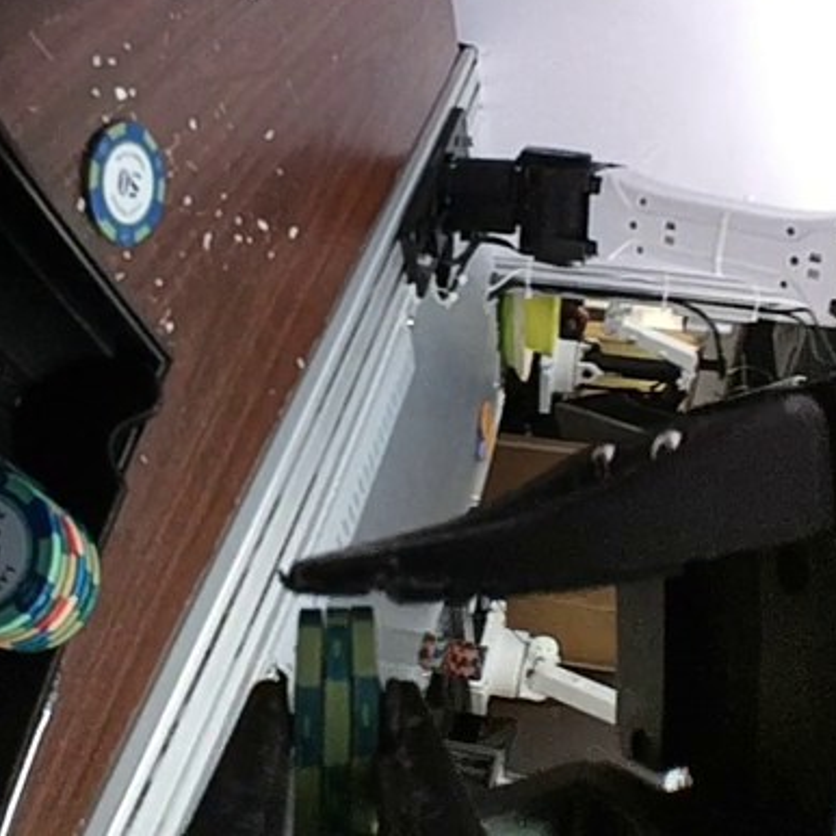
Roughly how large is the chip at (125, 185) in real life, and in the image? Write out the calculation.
Physical size ≈ 4.0 cm
Endpoints: (125, 122), (125, 245)
Size in pixels = 245 − 122 = 123 px
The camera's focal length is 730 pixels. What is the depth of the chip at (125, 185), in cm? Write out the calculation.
Depth = focal length × physical size / size in pixels = 730 × 4.0 / 123 = 23.7 cm
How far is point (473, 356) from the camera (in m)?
0.822
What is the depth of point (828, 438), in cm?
9.7
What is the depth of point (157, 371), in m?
0.204
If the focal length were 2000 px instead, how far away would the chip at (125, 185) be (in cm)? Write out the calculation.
Depth = focal length × physical size / size in pixels = 2000 × 4.0 / 123 = 65.0 cm
